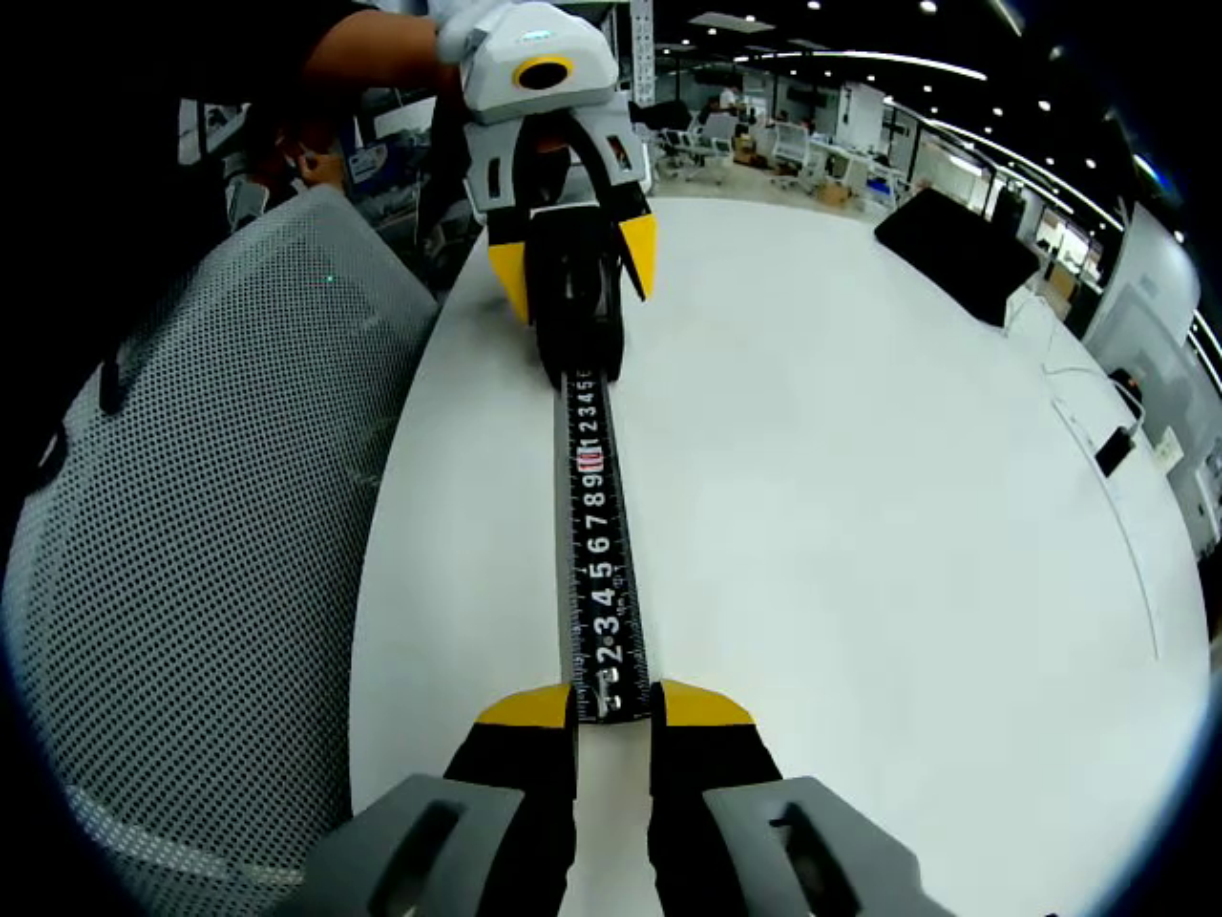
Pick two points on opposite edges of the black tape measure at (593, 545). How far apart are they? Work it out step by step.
True span ≈ 2.1 cm
Edge pixels: (570, 549), (629, 541)
Span in the image = sqrt((629 - 570)^2 + (549 - 541)^2) = 60 px
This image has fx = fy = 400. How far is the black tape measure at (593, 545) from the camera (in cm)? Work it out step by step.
Depth = focal length * true span / span in the image = 400 * 2.1 / 60 = 14.0 cm
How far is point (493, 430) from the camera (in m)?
0.190
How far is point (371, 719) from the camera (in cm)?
11.0
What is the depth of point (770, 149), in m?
2.510
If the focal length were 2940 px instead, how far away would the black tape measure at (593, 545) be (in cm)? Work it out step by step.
Depth = focal length * true span / span in the image = 2940 * 2.1 / 60 = 102.9 cm
